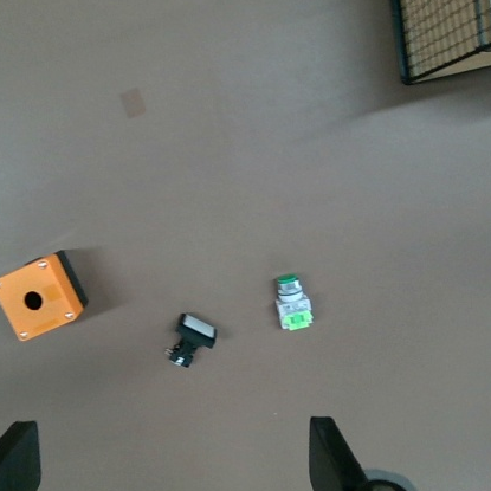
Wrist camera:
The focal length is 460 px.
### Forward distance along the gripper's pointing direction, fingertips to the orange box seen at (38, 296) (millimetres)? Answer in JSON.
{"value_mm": 355}

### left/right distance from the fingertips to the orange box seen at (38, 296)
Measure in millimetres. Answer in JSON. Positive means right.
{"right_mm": -181}

